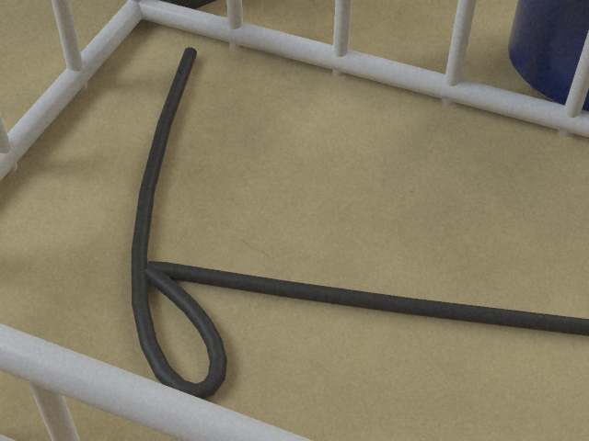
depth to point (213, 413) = 182 millimeters.
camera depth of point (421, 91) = 356 millimeters.
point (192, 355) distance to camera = 279 millimeters.
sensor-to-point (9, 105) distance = 356 millimeters.
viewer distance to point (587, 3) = 317 millimeters.
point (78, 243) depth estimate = 309 millimeters.
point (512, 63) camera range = 369 millimeters.
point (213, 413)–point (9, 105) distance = 217 millimeters.
